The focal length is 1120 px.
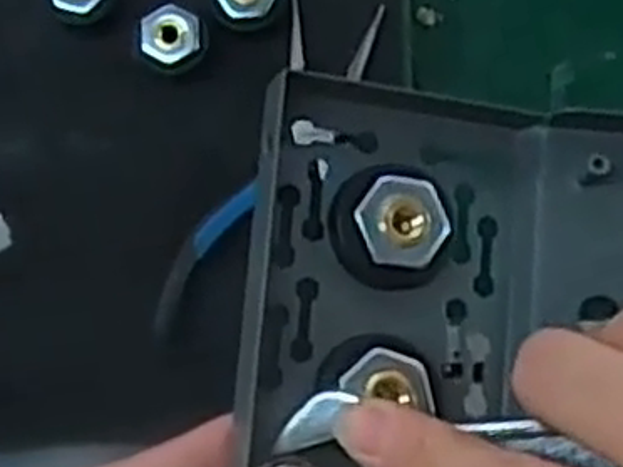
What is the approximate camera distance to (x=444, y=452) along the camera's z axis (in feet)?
0.784

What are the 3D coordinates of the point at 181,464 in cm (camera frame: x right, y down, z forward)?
(-3.1, 5.5, 26.5)

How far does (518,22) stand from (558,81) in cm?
2.9

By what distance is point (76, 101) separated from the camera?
455 mm

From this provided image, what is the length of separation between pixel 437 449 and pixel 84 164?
10.17 inches

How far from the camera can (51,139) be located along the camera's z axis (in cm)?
45.5

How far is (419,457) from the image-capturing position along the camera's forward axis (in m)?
0.242

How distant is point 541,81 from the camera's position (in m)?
0.478

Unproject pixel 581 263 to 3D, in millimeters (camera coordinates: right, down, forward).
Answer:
(67, 8, 295)

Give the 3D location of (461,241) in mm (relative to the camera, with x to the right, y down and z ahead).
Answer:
(37, 2, 293)

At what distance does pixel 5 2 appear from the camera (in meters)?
0.451

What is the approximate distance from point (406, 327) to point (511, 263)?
34 millimetres

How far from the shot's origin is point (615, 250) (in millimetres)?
295

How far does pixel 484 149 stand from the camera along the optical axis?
0.980 feet

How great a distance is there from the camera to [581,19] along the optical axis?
48.2 centimetres
